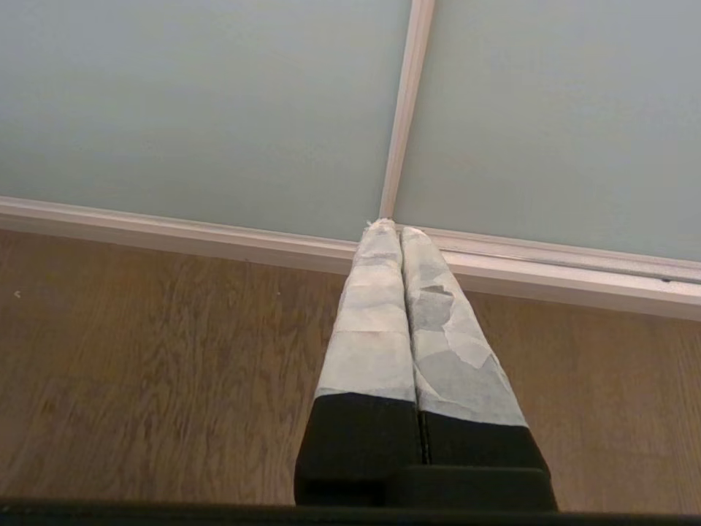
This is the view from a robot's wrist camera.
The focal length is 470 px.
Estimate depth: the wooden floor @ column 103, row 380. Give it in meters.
approx. 0.663 m

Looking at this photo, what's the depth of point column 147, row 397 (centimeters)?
approx. 65.2 cm

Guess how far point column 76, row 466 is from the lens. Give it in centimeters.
approx. 61.0 cm

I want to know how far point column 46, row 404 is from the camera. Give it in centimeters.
approx. 64.7 cm

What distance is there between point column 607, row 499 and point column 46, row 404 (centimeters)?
approx. 77.4 cm

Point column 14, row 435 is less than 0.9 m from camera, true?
yep

